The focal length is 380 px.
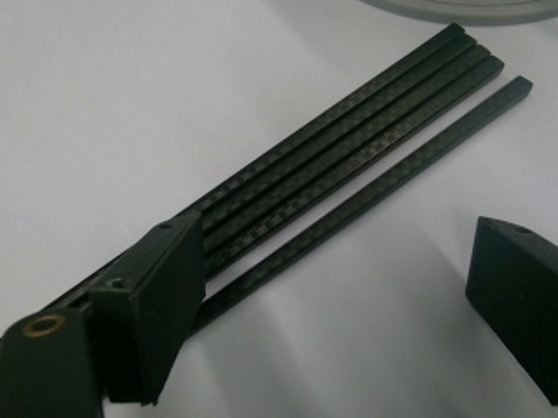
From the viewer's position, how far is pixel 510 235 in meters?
0.075

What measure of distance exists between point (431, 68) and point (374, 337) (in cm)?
9.2

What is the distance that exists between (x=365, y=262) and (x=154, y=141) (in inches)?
3.18

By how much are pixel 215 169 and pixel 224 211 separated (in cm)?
1.7

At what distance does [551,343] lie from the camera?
6.4cm

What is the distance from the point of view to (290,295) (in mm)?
107

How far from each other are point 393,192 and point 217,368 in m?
0.072

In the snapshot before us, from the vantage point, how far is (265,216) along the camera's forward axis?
0.373 ft

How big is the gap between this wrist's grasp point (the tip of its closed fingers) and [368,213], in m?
0.014

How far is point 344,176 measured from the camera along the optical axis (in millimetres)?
116

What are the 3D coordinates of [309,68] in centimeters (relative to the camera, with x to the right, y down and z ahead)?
(1.1, -5.2, 13.9)

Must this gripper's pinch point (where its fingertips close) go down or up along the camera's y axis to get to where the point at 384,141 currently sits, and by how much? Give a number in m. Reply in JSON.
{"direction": "up", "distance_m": 0.028}

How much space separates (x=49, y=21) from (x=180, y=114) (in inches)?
3.04

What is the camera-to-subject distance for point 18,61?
151 mm

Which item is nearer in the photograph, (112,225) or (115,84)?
(112,225)

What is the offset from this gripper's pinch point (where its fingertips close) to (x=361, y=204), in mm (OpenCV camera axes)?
(10, -8, 1)

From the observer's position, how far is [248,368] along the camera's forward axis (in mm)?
101

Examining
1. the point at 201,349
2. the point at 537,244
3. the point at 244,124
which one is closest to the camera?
the point at 537,244

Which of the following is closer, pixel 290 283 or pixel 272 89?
pixel 290 283

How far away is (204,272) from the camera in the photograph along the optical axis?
10.9cm

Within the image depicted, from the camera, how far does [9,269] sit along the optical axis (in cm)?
11.7

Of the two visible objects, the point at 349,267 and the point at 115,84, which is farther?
the point at 115,84

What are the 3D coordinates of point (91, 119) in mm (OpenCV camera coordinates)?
(-66, -32, 137)

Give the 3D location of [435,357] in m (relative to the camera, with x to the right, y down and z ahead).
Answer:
(0.041, 0.039, 0.097)

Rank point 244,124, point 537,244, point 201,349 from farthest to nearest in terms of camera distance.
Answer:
point 244,124
point 201,349
point 537,244

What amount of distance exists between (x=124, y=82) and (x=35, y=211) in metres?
0.055

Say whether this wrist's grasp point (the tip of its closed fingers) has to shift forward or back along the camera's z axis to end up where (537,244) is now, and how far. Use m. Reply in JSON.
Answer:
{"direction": "back", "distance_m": 0.040}
